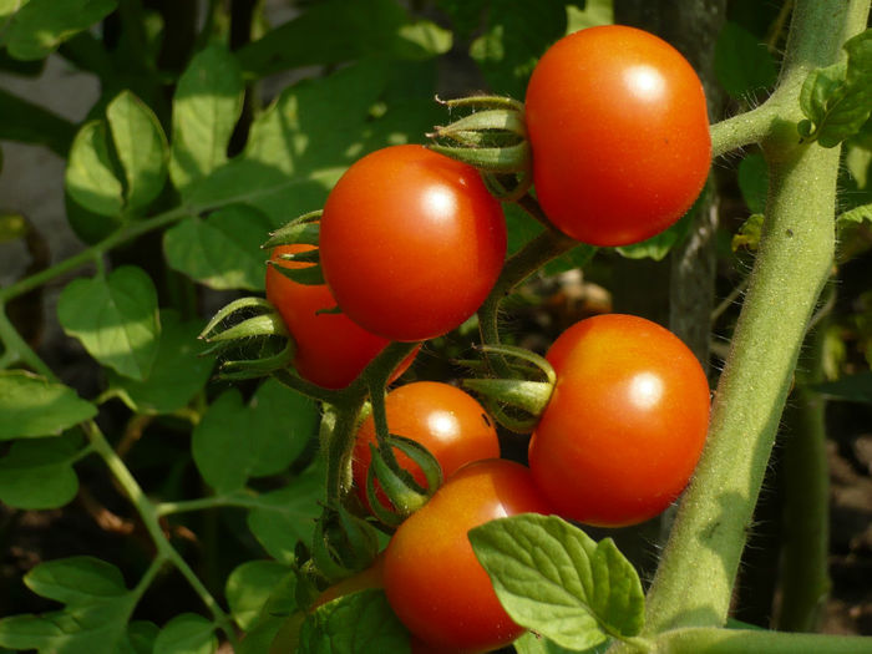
> Could you estimate how far the green leaf at column 310, row 142 is from the camera?
36.7 centimetres.
> The spot at column 628, row 80 or the spot at column 166, row 166: which one is nearer the camera?
The spot at column 628, row 80.
> Compute the norm of the vector from the green calyx at column 490, row 143 to the green leaf at column 310, row 142.
13.7 centimetres.
> How far into the scene is the green calyx at column 490, row 143, counting from the camera?
23.7 centimetres.
> The red tomato at column 617, row 135 — depth?
23.0 centimetres.
